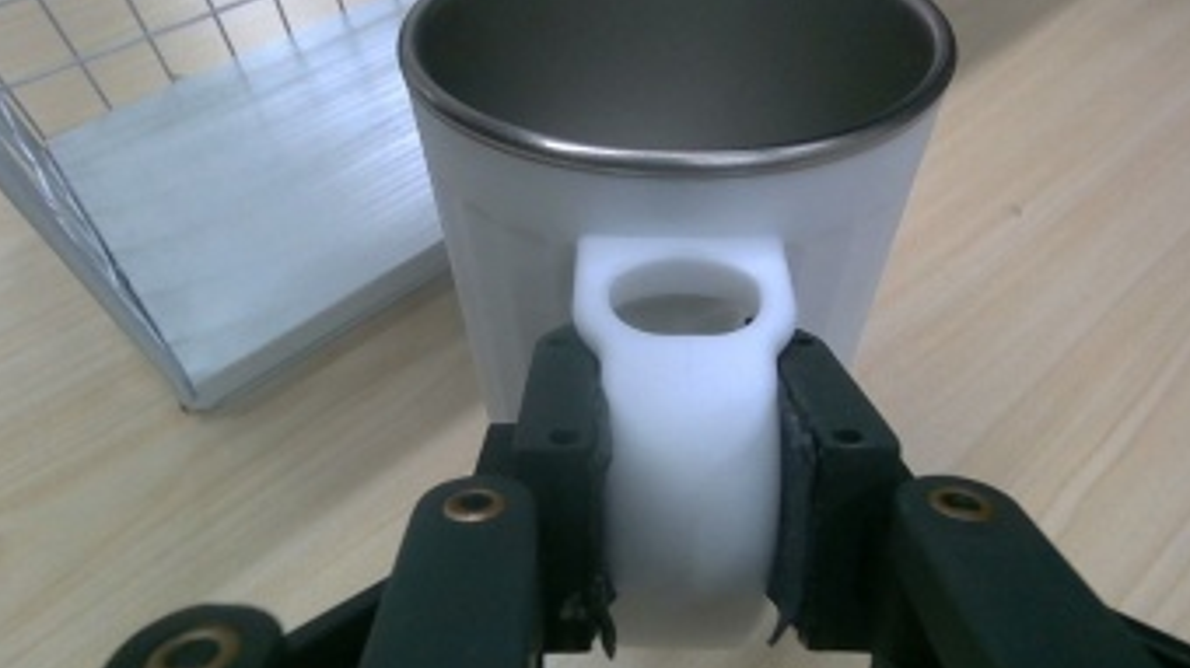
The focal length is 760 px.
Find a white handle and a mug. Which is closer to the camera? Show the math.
White handle: at (680, 302), depth ≈ 10.9 cm
Mug: at (677, 82), depth ≈ 18.5 cm
Comparison: 10.9 < 18.5
Closer: white handle
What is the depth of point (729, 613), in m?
0.086
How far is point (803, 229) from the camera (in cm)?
10.5
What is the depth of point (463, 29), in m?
0.155
